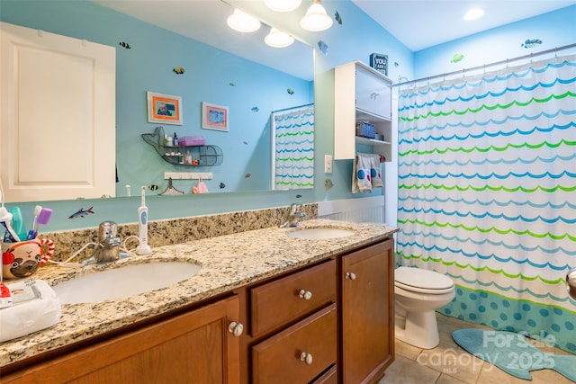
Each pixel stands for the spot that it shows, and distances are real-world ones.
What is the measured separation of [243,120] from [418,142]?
5.35ft

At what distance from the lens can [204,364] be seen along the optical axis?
2.20 feet

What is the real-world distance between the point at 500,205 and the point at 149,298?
2309mm

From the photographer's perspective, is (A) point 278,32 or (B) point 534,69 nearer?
(A) point 278,32

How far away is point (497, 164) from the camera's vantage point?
6.68 ft

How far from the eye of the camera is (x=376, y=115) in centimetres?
207

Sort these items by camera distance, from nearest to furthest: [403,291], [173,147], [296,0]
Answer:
[173,147]
[296,0]
[403,291]

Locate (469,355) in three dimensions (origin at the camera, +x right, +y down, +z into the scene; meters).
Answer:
(1.14, 1.03, 1.79)

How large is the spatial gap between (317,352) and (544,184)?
1.90 m

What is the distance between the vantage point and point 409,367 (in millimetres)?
1702

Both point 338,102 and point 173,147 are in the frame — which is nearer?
point 173,147

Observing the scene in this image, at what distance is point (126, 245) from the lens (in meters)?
1.02

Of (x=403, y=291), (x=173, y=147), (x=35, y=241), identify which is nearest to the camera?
(x=35, y=241)

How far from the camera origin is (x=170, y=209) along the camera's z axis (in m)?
1.16

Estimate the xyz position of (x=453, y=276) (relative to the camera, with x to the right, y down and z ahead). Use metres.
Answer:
(1.32, 0.68, 2.26)

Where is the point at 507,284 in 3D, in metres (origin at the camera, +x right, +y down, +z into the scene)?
(1.57, 0.67, 2.03)

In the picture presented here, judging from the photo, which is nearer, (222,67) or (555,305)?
(222,67)

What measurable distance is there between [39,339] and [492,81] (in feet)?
8.75

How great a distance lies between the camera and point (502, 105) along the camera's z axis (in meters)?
2.01

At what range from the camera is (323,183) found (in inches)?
74.9

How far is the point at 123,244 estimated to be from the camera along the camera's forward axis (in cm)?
101

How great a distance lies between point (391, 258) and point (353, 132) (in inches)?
32.4

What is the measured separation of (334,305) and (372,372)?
573 mm
